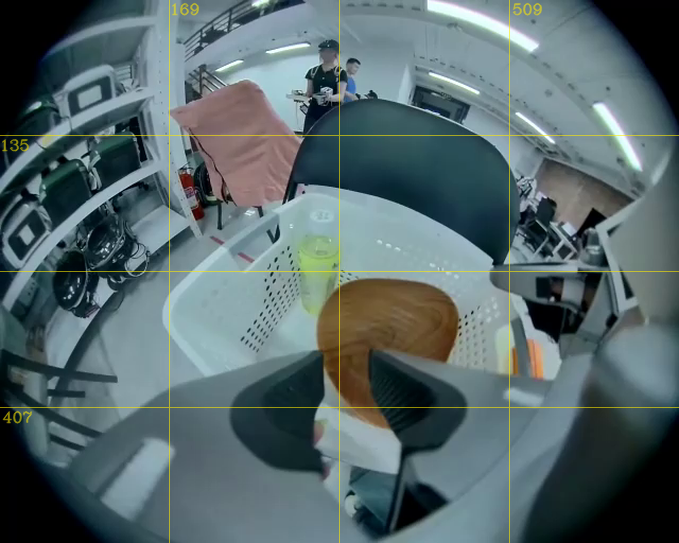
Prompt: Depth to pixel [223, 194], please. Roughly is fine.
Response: Approximately 73 cm.

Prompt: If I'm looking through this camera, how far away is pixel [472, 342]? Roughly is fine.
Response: Roughly 20 cm from the viewpoint.

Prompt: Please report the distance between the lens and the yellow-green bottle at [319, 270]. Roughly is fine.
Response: That's 21 cm.

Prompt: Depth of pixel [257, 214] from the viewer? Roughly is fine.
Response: 119 cm, roughly.

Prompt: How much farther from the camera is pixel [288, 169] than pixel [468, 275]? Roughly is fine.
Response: Looks like 52 cm.

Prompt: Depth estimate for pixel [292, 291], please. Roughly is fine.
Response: About 29 cm from the camera.

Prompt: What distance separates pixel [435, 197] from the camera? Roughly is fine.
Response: 24 cm, roughly.

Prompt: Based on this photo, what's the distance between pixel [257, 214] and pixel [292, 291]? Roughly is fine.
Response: Estimated: 121 cm.

